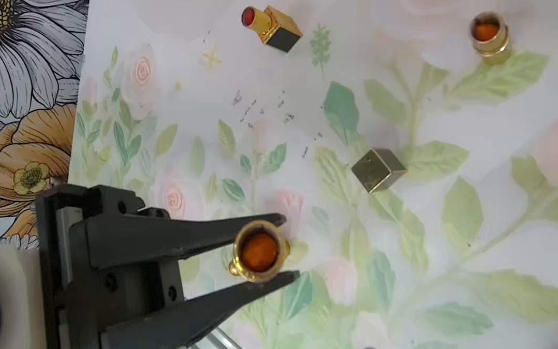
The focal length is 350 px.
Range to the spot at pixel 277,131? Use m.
about 0.352 meters

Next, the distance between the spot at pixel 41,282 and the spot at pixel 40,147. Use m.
about 0.590 meters

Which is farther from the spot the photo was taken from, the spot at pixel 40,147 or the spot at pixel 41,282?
the spot at pixel 40,147

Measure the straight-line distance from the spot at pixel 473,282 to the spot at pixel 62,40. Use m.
about 0.682 meters

